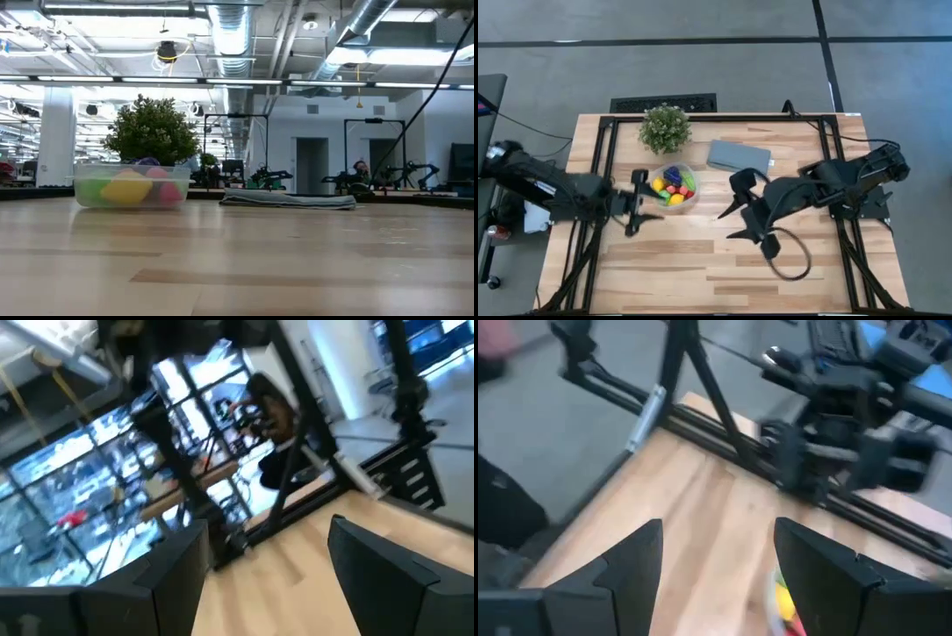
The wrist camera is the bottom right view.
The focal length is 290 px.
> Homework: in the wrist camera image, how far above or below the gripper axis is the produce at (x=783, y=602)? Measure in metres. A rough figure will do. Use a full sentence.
According to the wrist camera, the produce at (x=783, y=602) sits relative to the claw's center line at 0.28m down.
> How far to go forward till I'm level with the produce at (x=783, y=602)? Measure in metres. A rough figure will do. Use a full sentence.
The along-axis distance from the fingertips to the produce at (x=783, y=602) works out to 0.25m.
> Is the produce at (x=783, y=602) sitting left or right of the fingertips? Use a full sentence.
In the photo, the produce at (x=783, y=602) is found to the right of the gripper.
